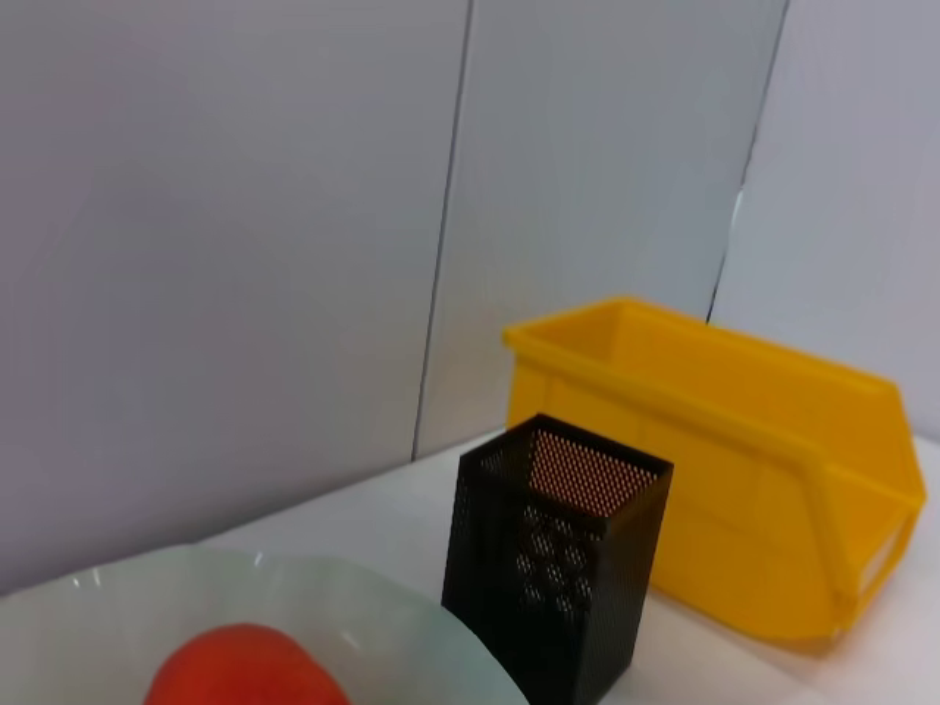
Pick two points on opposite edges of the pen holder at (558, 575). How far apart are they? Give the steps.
Real size ~ 9.6 cm
Opposite edges: (449, 540), (649, 584)
Apparent size = sqrt((649 - 449)**2 + (584 - 540)**2) = 205 px
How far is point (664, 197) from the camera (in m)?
0.746
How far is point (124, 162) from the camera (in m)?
0.391
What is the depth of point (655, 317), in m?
0.594
